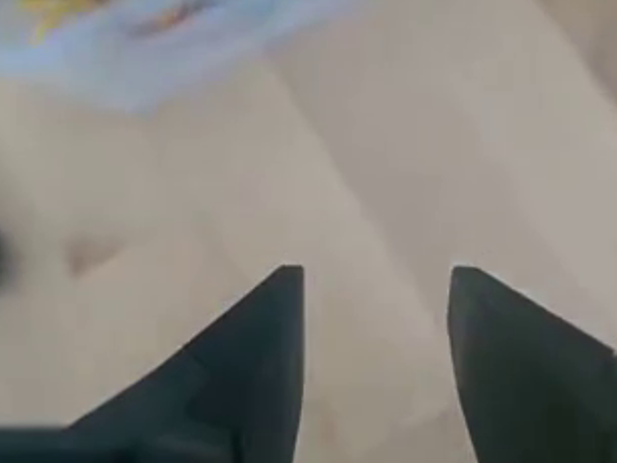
Q1. distance from camera to point (156, 393) (mm)? No need to be exact.
A1. ~64 millimeters

Q2. how far apart point (120, 199) and point (195, 43)
[mm] No need to be exact.
A2. ~60 millimeters

Q3. What's the depth to point (120, 199) (mm)? No need to be exact.
A3. ~223 millimeters

Q4. Estimate depth: point (241, 249). [mm] No need to be exact.
A4. ~220 millimeters

Q5. Compute the depth of point (195, 43) in camera coordinates. [mm] No need to be exact.
A5. ~228 millimeters

Q6. Find the distance between point (369, 385) and the camera. [mm] No need to be exact.
A6. ~214 millimeters

Q7. How far away does point (348, 280) sit from the point where this was shot (mm)? No need to be exact.
A7. ~218 millimeters

Q8. How far is it from point (348, 280) over to point (241, 249) (mm)? No need to be exact.
A8. ~37 millimeters

